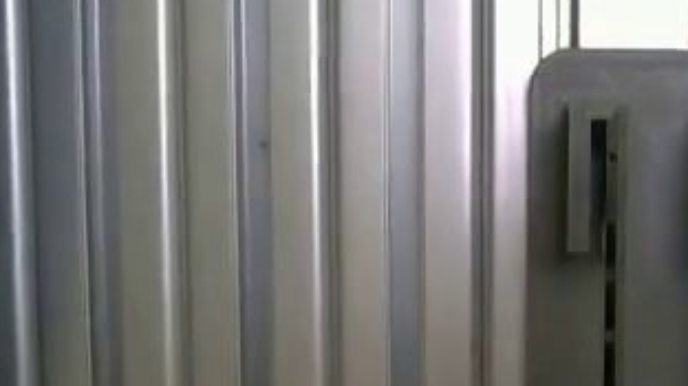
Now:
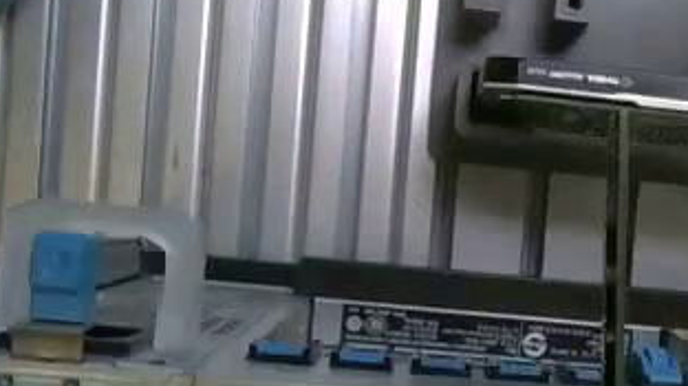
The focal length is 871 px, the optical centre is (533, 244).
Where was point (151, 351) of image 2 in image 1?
out of view
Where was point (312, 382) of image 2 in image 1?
out of view
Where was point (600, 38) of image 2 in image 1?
out of view
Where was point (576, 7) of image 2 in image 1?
out of view
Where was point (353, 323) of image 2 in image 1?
out of view
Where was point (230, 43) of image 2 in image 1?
out of view
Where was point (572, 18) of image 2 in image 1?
out of view
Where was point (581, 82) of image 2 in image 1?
out of view
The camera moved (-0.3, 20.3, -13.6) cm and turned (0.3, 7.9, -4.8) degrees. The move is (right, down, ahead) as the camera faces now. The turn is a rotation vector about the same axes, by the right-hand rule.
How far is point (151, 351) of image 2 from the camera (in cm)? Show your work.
Match in image 1: out of view, so can't triangulate
Depth by eye: about 21.3 cm
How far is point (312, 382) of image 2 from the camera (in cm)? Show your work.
Match in image 1: out of view, so can't triangulate
Depth by eye: about 20.1 cm
